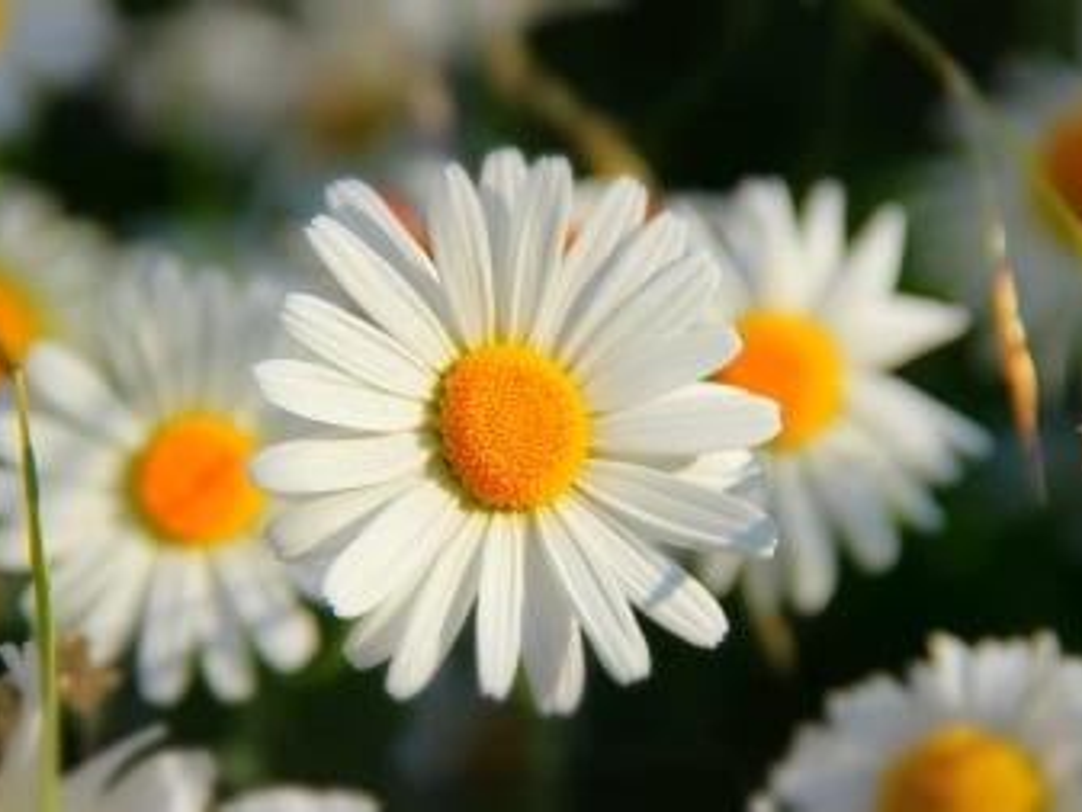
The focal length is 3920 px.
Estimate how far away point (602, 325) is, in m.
0.33
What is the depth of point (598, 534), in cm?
32.6
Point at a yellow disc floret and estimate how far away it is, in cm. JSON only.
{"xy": [512, 428], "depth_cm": 32.4}
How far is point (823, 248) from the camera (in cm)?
41.2
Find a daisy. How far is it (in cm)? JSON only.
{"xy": [508, 428], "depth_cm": 32.4}
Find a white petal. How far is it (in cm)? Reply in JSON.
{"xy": [675, 508], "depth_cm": 32.4}
